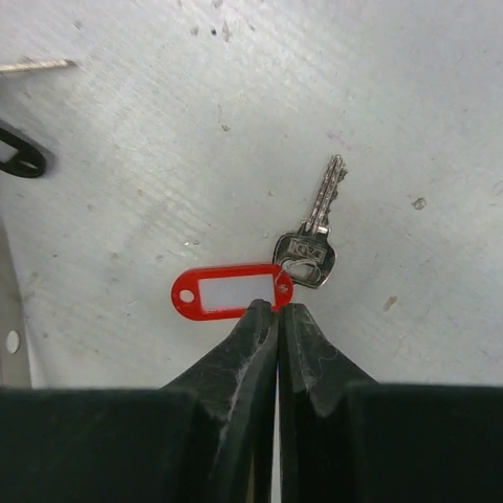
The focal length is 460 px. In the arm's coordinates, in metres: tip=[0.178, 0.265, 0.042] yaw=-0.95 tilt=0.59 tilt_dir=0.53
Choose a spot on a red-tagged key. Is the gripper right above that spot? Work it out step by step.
Red-tagged key: pixel (213, 290)
Where the gripper would land: (272, 269)
Offset right in the picture ≈ -0.024 m
Offset up in the picture ≈ -0.008 m
Picture right, in the arm's axes = (cos(yaw), sin(yaw)) = (cos(-0.95), sin(-0.95)) = (0.582, -0.813)
Picture up, in the arm's axes = (-sin(yaw), cos(yaw)) = (0.813, 0.582)
Move = offset right * picture right + offset up * picture up = -0.024 * (0.582, -0.813) + (-0.008) * (0.813, 0.582) = (-0.020, 0.015) m
Goal = tip + move = (0.178, 0.265) + (-0.020, 0.015) = (0.158, 0.280) m
Length of the move = sqrt((-0.020)^2 + 0.015^2) = 0.025 m
Lined up (within 0.02 m)? 0.025 >= 0.02, so no
